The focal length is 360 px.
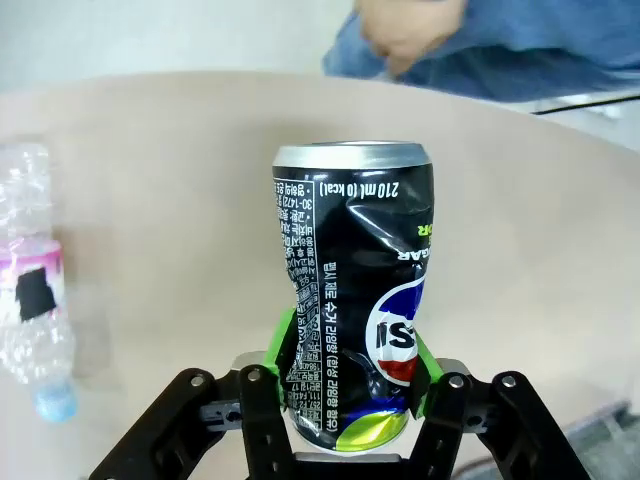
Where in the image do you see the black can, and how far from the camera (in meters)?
[350,260], 0.102 meters

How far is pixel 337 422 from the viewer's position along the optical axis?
4.65 inches

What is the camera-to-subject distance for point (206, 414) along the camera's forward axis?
0.099 metres

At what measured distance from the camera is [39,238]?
156 millimetres

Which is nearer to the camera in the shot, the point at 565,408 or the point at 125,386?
the point at 125,386

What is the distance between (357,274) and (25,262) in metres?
0.166

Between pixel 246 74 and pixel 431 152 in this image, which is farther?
pixel 431 152

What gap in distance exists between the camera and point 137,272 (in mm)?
192

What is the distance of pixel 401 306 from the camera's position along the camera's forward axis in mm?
107

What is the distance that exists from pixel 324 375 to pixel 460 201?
0.141m

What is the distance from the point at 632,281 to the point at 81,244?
1.452ft

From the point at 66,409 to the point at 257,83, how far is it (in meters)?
0.231

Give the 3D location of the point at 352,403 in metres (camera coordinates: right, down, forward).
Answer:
(0.011, 0.054, 0.116)

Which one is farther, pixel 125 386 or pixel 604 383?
pixel 604 383

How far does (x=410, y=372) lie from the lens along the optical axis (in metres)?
0.117

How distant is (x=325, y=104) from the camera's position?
0.183 meters

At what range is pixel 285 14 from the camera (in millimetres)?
831

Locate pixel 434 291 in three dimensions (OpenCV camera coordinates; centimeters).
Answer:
(7.2, 2.9, 21.9)
